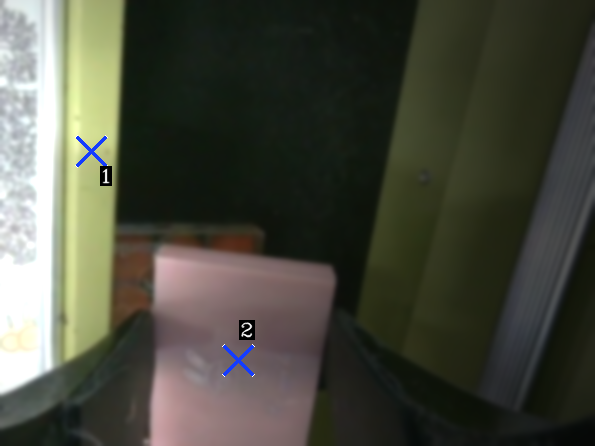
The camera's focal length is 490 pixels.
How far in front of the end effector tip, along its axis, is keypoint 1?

1.6 centimetres

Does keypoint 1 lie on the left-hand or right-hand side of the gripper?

left

